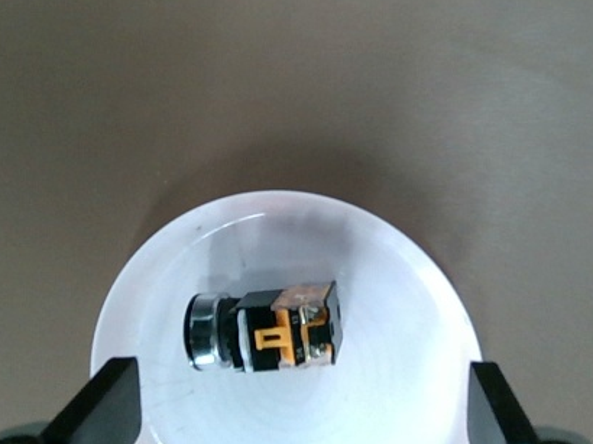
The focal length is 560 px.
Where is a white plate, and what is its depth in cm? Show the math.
Position in the image: (360, 436)
Opposite edges: (93, 353), (479, 353)
Size in the image = 479 − 93 = 386 px
Real size ≈ 18.7 cm
Depth = focal length × real size ÷ size in the image = 560 × 18.7 ÷ 386 = 27.1 cm
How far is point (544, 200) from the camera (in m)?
0.261
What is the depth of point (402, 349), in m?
0.266
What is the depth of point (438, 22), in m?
0.260
